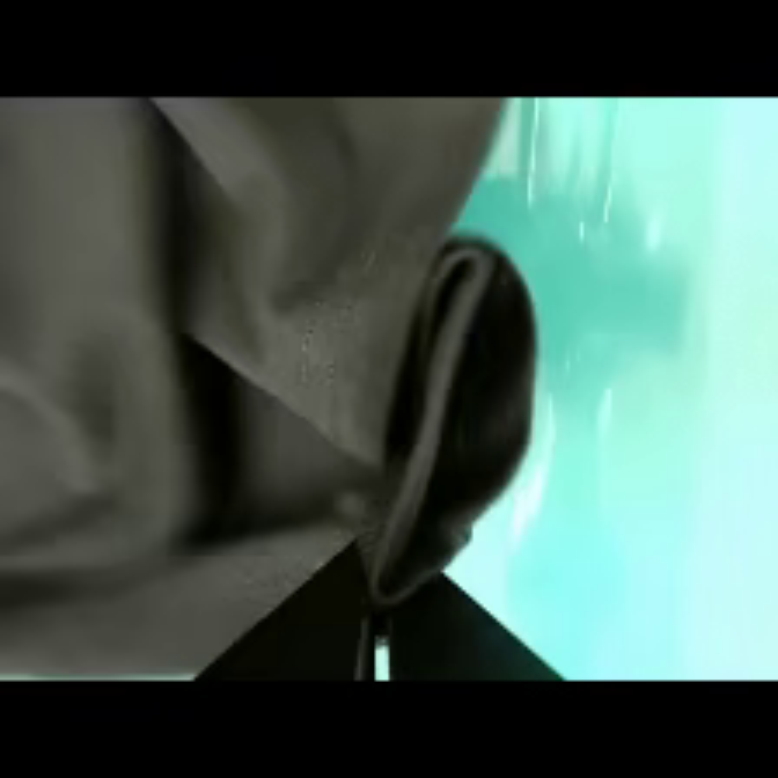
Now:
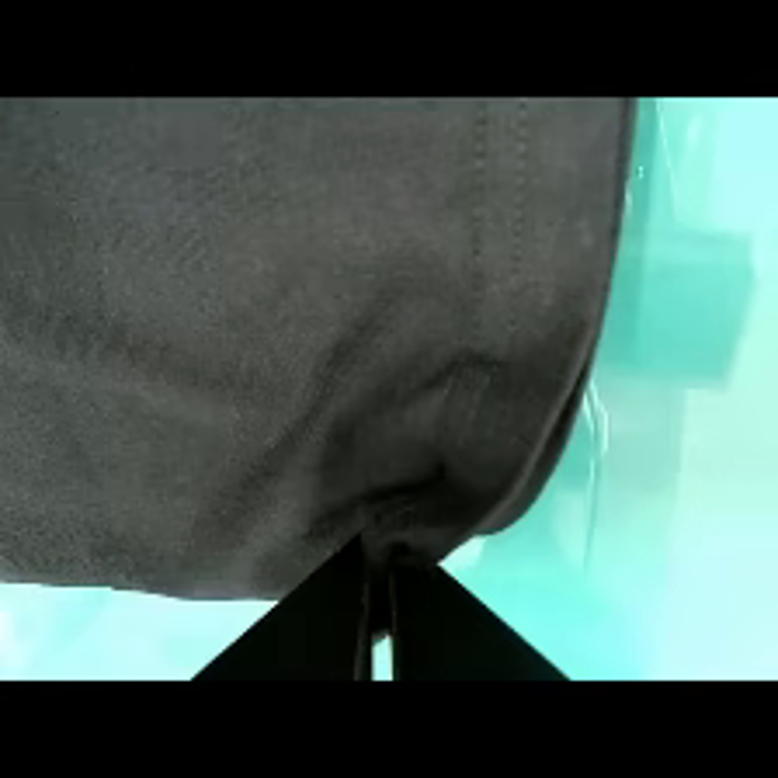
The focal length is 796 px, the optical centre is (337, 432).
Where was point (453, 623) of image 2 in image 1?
on the gripper
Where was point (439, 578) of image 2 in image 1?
on the gripper
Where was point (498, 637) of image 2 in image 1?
on the gripper
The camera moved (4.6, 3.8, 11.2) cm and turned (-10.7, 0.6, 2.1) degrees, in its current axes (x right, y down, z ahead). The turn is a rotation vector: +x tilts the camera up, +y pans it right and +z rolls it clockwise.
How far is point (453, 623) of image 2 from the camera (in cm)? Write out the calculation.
Same point in image 1: it moves with the camera, so can't triangulate
Estimated depth ~ 11.9 cm
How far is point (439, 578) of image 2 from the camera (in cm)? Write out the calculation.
Same point in image 1: it moves with the camera, so can't triangulate
Estimated depth ~ 13.8 cm
